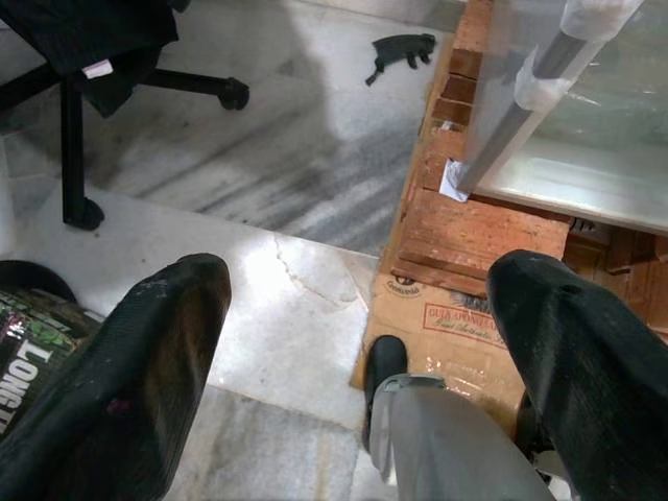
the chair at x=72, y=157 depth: 73.9 cm
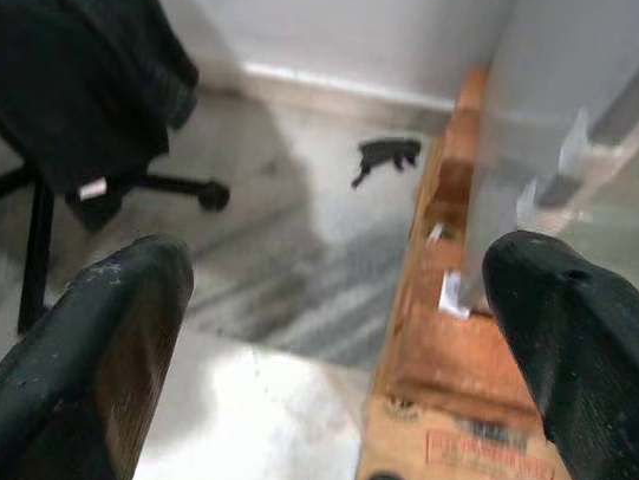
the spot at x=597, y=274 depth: 7.4 cm
